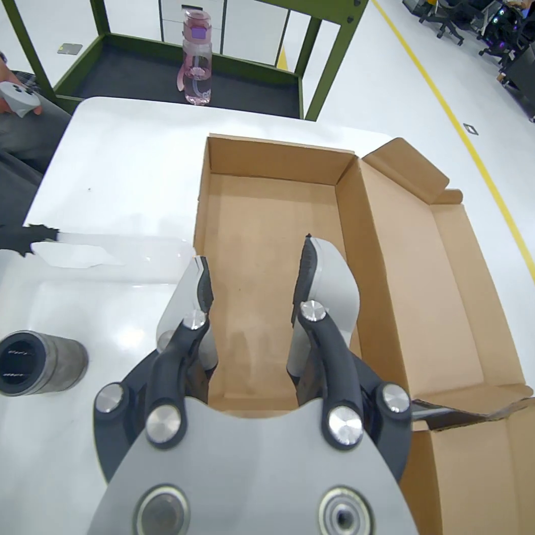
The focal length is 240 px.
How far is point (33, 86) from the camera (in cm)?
52.1
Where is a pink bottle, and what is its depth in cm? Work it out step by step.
Position in the image: (195, 60)
Edge pixels: (183, 55), (212, 56)
Span in the image = sqrt((212 - 183)^2 + (56 - 55)^2) = 29 px
Physical span ≈ 7.4 cm
Distance from the camera = focal length * physical span / span in the image = 240 * 7.4 / 29 = 61.2 cm
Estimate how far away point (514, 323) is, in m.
1.080
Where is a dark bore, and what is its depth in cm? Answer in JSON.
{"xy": [38, 362], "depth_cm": 18.7}
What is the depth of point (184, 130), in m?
0.405
